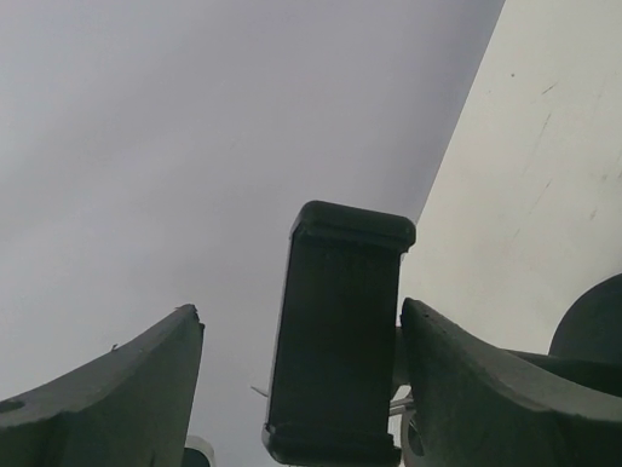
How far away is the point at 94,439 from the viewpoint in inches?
2.82

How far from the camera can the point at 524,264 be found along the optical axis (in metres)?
0.318

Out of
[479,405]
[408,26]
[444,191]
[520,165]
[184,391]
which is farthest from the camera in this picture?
[408,26]

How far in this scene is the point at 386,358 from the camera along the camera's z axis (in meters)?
0.139

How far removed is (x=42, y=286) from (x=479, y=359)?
0.522 m

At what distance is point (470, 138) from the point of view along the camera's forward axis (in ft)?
1.355

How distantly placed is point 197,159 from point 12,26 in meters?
0.191

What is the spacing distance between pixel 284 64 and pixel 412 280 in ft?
0.799

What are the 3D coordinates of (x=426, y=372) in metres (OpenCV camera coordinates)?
(0.029, 0.035, 0.118)

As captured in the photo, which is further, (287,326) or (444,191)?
(444,191)

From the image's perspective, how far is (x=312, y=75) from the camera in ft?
1.557

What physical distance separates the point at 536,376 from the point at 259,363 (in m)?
0.543

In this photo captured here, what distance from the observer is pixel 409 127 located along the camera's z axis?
0.515m

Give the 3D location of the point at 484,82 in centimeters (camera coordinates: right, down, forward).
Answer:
(14.8, -12.9, 40.9)

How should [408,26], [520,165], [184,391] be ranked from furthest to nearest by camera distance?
[408,26]
[520,165]
[184,391]

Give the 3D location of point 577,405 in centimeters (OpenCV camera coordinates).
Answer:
(3.7, 2.4, 6.4)

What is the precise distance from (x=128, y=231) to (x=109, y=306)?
0.096m

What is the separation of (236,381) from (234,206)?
0.785ft

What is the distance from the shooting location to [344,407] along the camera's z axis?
134 millimetres

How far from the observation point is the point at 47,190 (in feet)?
1.529

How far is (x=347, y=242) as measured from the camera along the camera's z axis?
0.141 m

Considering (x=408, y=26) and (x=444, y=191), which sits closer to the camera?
(x=444, y=191)

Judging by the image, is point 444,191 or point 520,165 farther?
point 444,191
